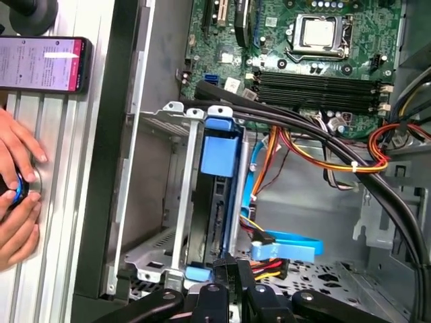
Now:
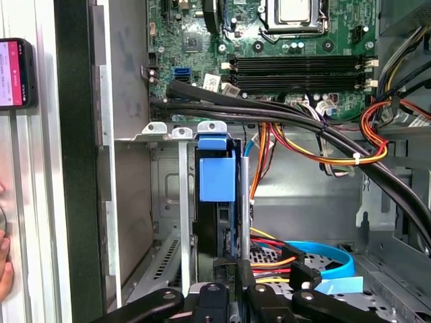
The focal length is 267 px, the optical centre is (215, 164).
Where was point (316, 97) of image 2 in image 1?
[329, 114]
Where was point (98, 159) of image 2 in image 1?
[124, 125]
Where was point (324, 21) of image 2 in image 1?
[346, 48]
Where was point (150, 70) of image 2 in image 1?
[184, 73]
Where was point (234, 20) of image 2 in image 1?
[262, 39]
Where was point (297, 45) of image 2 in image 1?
[317, 66]
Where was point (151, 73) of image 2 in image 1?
[185, 76]
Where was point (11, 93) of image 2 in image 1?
[68, 81]
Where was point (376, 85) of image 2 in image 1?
[388, 109]
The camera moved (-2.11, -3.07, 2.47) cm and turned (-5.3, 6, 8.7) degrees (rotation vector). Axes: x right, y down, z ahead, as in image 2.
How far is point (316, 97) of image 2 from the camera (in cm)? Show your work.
Match in image 1: (329, 114)
Lens distortion: small
Corrected for the turn = (329, 114) rotated by (5.3, -6, -8.7) degrees = (289, 76)
Disparity in x = 289 - 316 = -27 px
Pixels from centre = 289 - 215 = 74 px
Depth = (focal length * move right - pixels from centre * move ahead) / disparity = (267 * (-2.11) - 74 * 2.47) / (-27) = (-563.37 - 182.78) / (-27) = -746.15 / (-27) = 27.6 cm
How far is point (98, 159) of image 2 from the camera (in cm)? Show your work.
Match in image 1: (124, 125)
Lens distortion: small
Corrected for the turn = (124, 125) rotated by (5.3, -6, -8.7) degrees = (83, 115)
Disparity in y = 115 - 159 = -44 px
Pixels from centre = 115 - 164 = -49 px
Depth = (focal length * move down - pixels from centre * move ahead) / disparity = (267 * (-3.07) - (-49) * 2.47) / (-44) = (-819.69 - (-121.03)) / (-44) = -698.66 / (-44) = 15.9 cm
